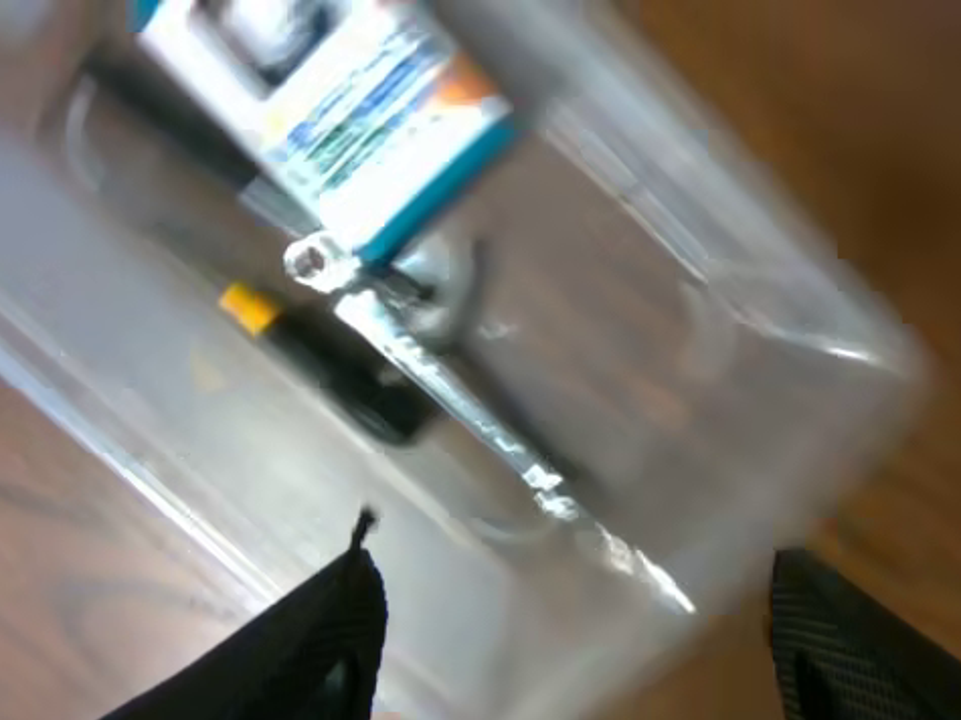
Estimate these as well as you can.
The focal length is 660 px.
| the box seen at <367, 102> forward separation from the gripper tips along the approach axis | 20.0 cm. |
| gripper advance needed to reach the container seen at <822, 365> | 19.1 cm. |
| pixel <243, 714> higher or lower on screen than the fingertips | Lower. |
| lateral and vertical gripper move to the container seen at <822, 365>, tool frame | Right by 10.9 cm, down by 5.0 cm. |
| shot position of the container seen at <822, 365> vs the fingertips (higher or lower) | Higher. |
